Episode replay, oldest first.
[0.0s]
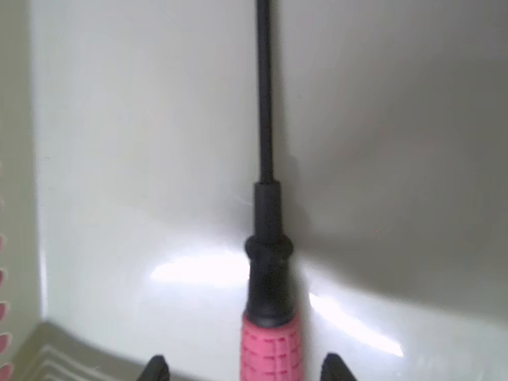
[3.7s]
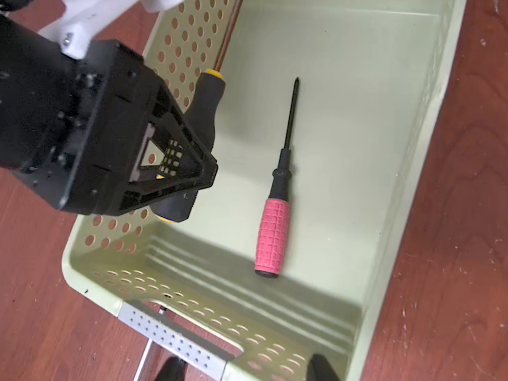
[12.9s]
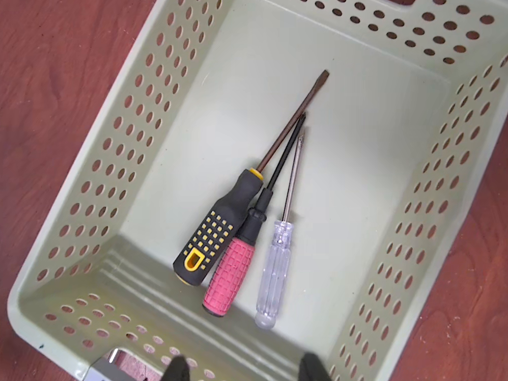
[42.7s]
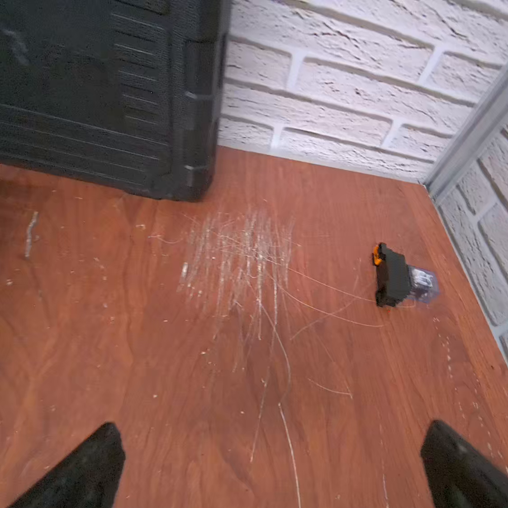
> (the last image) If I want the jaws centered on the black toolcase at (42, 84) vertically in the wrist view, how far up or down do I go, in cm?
Up: 10.2 cm.
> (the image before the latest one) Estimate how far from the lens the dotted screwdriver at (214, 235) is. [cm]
About 25.3 cm.
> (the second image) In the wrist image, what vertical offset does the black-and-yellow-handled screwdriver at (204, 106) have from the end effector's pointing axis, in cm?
Up: 3.3 cm.
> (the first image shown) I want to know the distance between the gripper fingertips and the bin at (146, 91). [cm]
About 9.1 cm.
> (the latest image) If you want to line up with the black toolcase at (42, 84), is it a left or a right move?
Left.
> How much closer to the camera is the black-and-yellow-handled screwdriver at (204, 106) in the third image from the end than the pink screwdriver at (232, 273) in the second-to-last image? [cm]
4.6 cm.
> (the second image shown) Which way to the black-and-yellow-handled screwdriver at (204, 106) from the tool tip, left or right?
Left.
